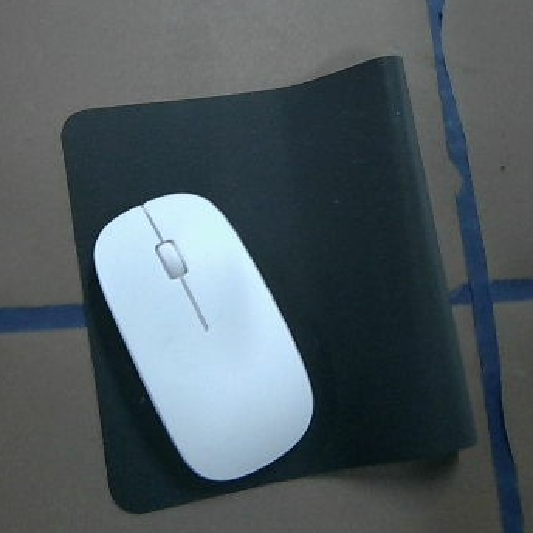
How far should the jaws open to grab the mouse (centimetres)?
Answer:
5.9cm
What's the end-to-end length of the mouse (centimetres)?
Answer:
11.1cm
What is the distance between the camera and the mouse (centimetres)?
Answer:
27.4cm
